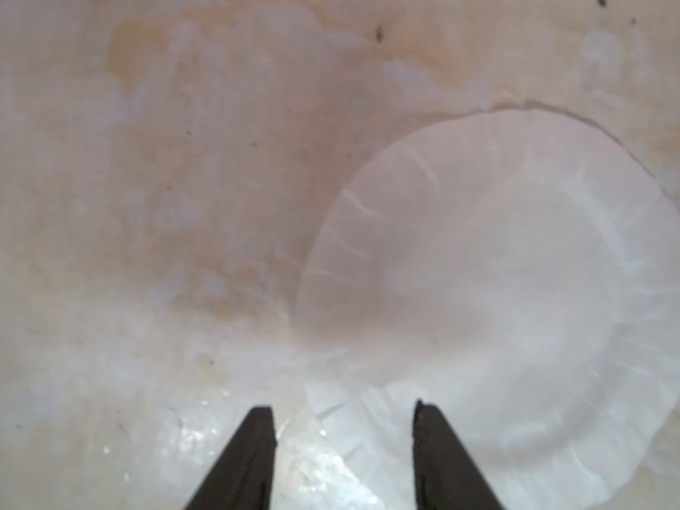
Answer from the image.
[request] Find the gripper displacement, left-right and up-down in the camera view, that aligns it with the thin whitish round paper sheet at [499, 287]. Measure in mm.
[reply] 49 mm right, 9 mm up
